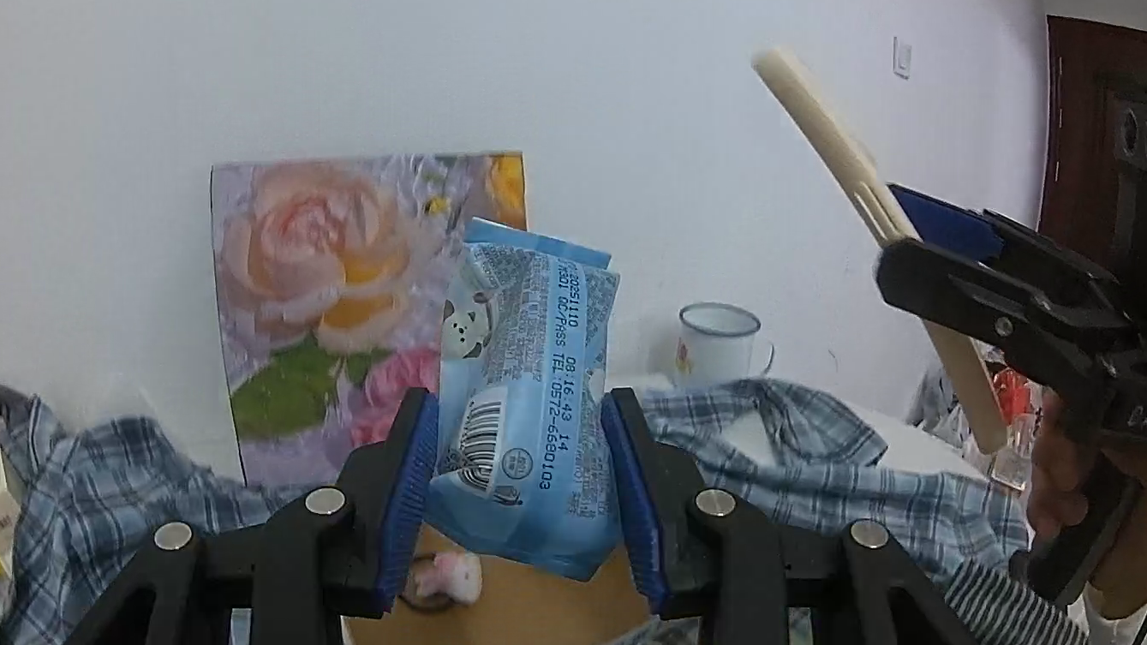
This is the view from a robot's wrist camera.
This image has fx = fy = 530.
Q1. Which word wrongly describes where the white enamel mug is relative to the blue tissue pack, left or right?
1. right
2. left
A1. 2.

Q2. Suppose the white enamel mug were placed in the blue tissue pack's spot. Would it appear smaller in the camera image than it does now?
1. no
2. yes
A2. 1.

Q3. Suppose a sound pulse were emitted from the camera. Which would it hit later, the white enamel mug or the blue tissue pack?
1. the blue tissue pack
2. the white enamel mug
A3. 2.

Q4. If the white enamel mug were in the middle of the frame, which direction, right or left, would the camera turn to put the blue tissue pack there instead?
1. left
2. right
A4. 1.

